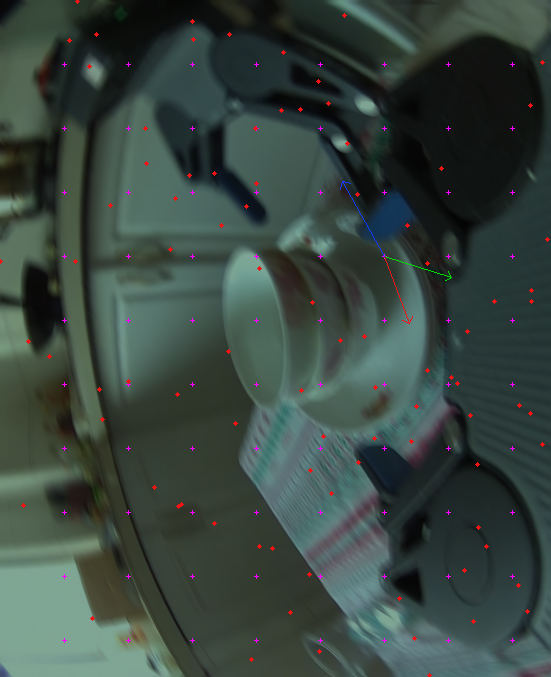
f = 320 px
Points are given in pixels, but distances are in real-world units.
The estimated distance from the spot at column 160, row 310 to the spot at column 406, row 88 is 0.83m.
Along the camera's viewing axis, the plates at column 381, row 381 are 0.25m out.
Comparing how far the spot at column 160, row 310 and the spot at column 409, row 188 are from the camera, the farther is the spot at column 160, row 310.
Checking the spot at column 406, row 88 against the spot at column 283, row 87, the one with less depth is the spot at column 406, row 88.
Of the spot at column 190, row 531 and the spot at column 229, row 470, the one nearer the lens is the spot at column 190, row 531.
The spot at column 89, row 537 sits 0.99m from the camera.
